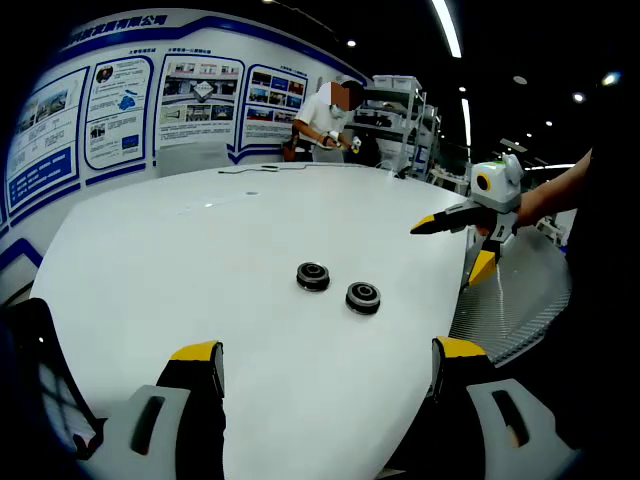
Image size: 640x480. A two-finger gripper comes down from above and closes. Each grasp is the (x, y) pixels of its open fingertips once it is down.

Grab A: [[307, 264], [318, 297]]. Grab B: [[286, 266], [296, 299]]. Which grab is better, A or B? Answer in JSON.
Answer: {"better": "A", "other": "slips"}

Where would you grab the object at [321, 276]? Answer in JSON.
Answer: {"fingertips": [[289, 276], [336, 282]]}

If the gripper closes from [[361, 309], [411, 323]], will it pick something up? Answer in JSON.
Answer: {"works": false, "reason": "finger_hits_object"}

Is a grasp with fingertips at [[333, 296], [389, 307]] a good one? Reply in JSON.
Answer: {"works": true}

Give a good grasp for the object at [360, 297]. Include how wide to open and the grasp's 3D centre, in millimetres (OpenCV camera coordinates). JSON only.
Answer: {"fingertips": [[338, 293], [386, 308]], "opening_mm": 64, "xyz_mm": [47, 70, 254]}

